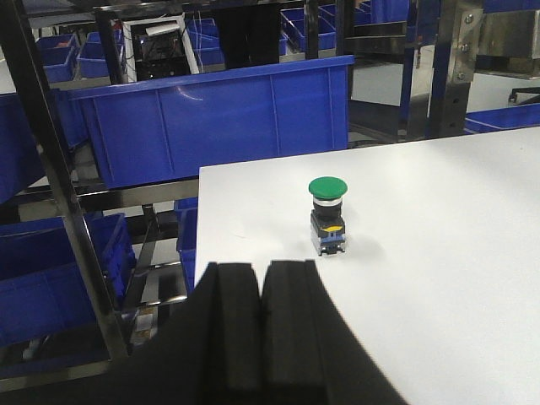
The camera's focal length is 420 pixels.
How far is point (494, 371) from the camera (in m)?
0.287
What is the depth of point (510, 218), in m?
0.444
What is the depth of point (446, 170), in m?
0.556
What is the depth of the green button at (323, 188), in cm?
40.9
